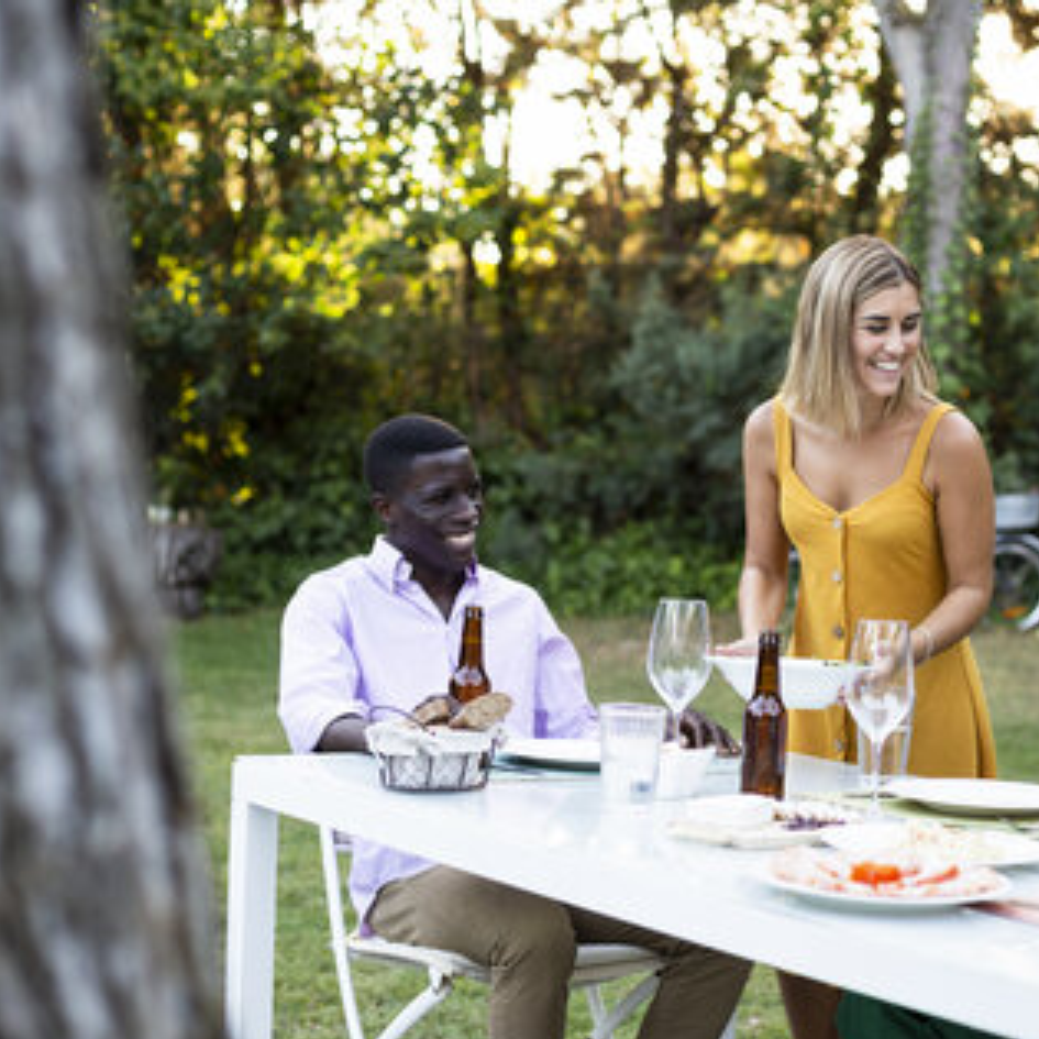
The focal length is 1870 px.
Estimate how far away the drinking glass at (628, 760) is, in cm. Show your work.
Opposite edges: (632, 703), (632, 804)
Real span ≈ 14.2 cm
Span in the image = 804 − 703 = 101 px
Distance = focal length × real span / span in the image = 1870 × 14.2 / 101 = 262.9 cm
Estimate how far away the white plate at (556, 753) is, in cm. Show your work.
Opposite edges: (498, 753), (600, 755)
Real span ≈ 16.4 cm
Span in the image = √((600 − 498)² + (755 − 753)²) = 102 px
Distance = focal length × real span / span in the image = 1870 × 16.4 / 102 = 300.7 cm
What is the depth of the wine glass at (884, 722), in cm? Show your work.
Opposite edges: (878, 619), (878, 802)
Real span ≈ 24.0 cm
Span in the image = 802 − 619 = 183 px
Distance = focal length × real span / span in the image = 1870 × 24.0 / 183 = 245.2 cm
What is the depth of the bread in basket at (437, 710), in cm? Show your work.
Opposite edges: (410, 711), (463, 709)
Real span ≈ 7.9 cm
Span in the image = √((463 − 410)² + (711 − 709)²) = 53 px
Distance = focal length × real span / span in the image = 1870 × 7.9 / 53 = 278.7 cm
